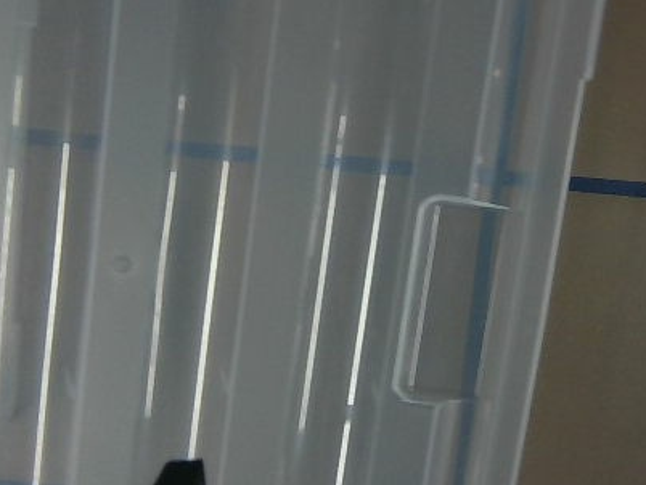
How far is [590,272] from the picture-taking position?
48.6 cm

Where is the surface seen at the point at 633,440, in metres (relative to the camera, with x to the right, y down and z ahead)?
(0.213, 0.136, 0.507)

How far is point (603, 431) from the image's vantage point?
1.662 feet

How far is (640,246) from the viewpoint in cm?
48.1

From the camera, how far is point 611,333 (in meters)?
0.493

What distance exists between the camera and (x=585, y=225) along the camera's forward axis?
0.480 meters

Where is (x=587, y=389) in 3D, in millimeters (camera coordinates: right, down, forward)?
(179, 100, 502)

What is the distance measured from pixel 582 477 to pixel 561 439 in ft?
0.106

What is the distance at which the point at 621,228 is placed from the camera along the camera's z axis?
480 mm

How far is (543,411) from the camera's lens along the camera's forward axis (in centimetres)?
50.6

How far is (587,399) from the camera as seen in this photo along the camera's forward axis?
0.503m

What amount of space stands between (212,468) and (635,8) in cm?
40.3

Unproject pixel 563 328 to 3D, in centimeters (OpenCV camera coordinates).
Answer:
(16.1, 5.8, 49.4)

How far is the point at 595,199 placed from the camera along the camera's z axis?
477 millimetres
